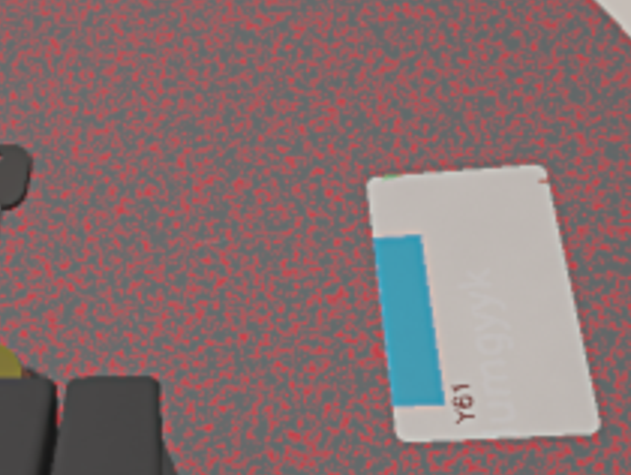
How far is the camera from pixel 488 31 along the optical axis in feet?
1.154

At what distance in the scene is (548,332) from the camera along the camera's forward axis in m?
0.298

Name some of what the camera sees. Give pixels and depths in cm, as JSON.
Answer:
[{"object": "card", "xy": [479, 308], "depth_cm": 30.2}]

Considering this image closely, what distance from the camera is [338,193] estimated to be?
32.2 cm

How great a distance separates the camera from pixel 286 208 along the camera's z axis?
0.319 meters
